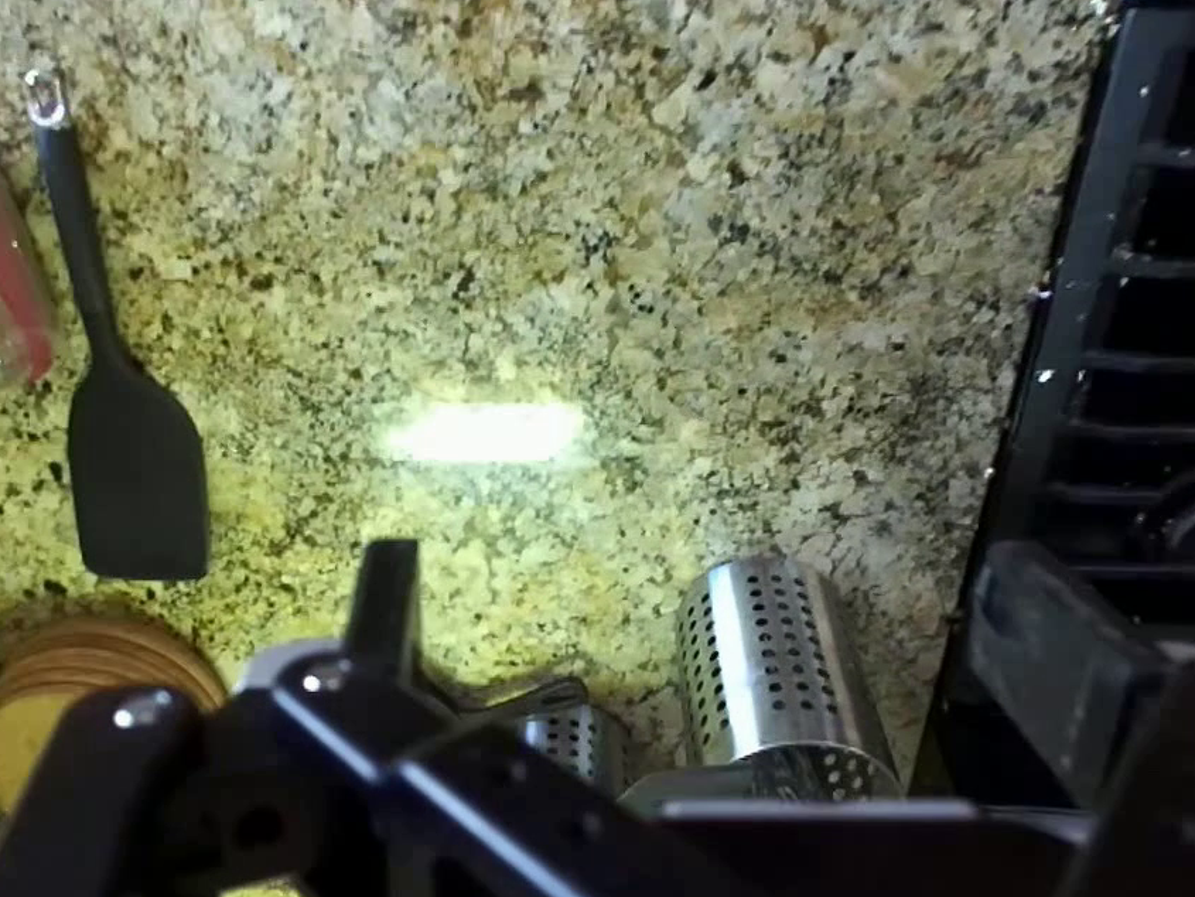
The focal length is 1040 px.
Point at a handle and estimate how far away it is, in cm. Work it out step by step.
Location: (47, 109)
Endpoints: (38, 70), (110, 359)
Size in pixels = √((110 − 38)² + (359 − 70)²) = 298 px
Actual size ≈ 17.4 cm
Depth = focal length × actual size ÷ size in pixels = 1040 × 17.4 ÷ 298 = 60.7 cm
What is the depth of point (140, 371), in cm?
68.6
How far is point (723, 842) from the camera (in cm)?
9.2
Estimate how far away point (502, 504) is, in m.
0.719
